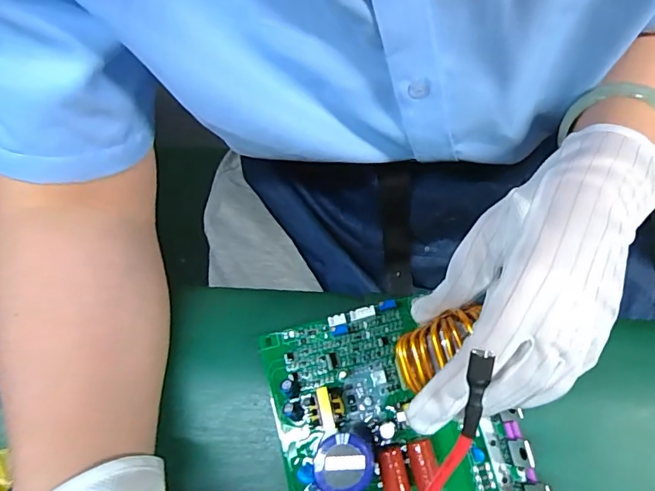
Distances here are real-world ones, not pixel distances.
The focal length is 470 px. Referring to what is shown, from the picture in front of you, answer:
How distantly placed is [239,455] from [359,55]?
9.58 inches

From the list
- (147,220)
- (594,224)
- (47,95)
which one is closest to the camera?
(594,224)

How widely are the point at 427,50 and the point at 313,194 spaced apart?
0.211m

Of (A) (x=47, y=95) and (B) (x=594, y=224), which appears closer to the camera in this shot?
(B) (x=594, y=224)

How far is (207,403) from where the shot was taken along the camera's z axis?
297mm

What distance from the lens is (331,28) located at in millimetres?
259

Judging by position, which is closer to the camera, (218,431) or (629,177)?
(629,177)

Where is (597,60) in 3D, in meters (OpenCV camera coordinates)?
(0.157, -0.107, 0.256)

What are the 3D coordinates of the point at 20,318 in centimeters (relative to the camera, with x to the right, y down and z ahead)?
(-15.3, 3.8, 26.4)

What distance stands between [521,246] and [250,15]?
7.33 inches

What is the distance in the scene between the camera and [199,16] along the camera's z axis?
0.844 feet

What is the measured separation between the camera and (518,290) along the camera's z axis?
204 mm

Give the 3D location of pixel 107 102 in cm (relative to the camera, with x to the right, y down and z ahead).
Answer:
(-11.5, -7.6, 27.5)

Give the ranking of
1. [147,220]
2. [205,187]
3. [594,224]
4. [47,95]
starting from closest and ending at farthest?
1. [594,224]
2. [47,95]
3. [147,220]
4. [205,187]

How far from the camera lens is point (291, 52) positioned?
27.6 cm

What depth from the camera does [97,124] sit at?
0.278 m

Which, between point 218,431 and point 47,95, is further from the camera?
point 218,431

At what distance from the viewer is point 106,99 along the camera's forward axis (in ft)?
0.898

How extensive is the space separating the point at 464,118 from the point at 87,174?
0.224 metres

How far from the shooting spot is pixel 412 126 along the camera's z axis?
29.5 cm

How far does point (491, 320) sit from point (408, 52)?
15.3 centimetres

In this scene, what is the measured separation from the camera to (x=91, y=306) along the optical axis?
27.2 cm

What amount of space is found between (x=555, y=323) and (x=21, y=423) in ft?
0.835
